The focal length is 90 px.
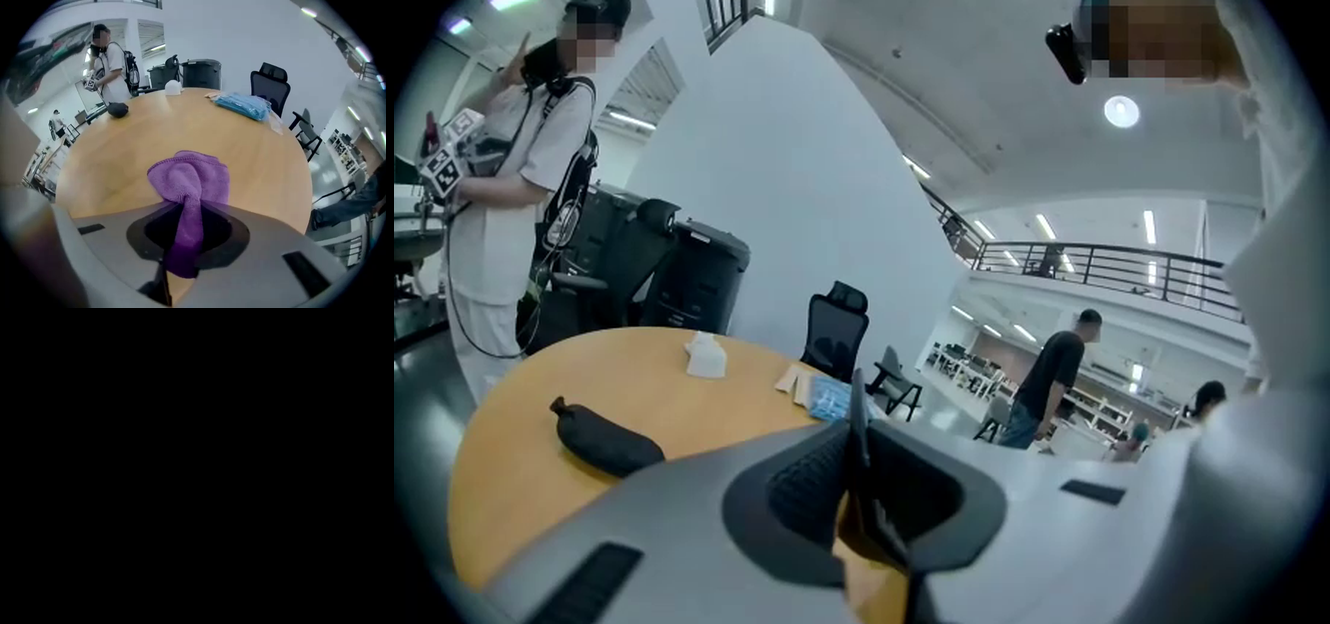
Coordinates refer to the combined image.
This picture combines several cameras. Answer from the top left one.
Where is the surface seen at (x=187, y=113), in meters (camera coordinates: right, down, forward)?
(-0.009, -0.144, 0.295)

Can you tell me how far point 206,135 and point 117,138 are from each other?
9.99 inches

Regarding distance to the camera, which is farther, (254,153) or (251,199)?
(254,153)

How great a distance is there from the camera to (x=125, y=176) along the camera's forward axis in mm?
144

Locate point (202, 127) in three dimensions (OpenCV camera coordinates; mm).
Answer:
(32, -78, 237)

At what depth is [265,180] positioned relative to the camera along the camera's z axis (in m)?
0.133

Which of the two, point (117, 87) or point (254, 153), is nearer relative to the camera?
point (254, 153)

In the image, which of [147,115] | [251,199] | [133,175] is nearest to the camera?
[251,199]

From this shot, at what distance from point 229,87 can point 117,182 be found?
84.34 inches

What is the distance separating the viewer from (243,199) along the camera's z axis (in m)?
0.118

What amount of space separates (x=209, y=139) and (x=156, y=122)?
0.173m

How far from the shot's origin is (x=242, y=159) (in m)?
0.165

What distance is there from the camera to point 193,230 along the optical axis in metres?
0.094

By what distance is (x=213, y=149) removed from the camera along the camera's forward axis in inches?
7.23

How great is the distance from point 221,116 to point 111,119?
46.4cm

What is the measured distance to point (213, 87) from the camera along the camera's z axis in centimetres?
119.9

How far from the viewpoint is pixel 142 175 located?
146 mm
